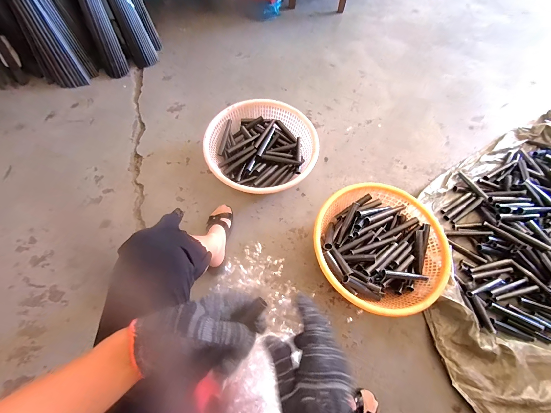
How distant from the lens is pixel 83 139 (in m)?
0.998

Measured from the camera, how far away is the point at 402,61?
1.264m

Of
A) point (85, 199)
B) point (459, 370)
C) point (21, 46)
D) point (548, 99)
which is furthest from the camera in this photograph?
point (548, 99)

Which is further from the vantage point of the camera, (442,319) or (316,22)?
(316,22)

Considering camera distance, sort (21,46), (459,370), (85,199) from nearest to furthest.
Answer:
(459,370) < (85,199) < (21,46)

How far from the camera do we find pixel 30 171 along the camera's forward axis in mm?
932

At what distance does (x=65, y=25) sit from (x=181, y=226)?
1.003 meters

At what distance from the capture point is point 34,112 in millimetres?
1028

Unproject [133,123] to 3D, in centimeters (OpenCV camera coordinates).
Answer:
(-59.5, -34.5, 104.8)

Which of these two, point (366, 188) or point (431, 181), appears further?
point (431, 181)

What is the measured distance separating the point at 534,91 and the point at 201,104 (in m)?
1.600

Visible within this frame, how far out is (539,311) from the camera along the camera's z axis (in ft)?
2.612

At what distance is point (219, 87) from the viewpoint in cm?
113.8

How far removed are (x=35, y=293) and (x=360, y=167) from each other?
1188 mm

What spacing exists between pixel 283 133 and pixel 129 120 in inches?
25.64

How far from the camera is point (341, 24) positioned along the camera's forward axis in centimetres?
140.2

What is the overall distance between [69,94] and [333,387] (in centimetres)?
143.1

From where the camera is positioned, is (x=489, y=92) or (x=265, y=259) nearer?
(x=265, y=259)

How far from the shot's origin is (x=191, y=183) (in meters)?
0.954

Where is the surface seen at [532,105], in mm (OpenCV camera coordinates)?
(1206, -472, 1175)

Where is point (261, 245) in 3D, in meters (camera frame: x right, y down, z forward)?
(-0.049, 0.135, 0.866)

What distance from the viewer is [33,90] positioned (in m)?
1.104

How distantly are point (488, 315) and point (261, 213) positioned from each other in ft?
2.566
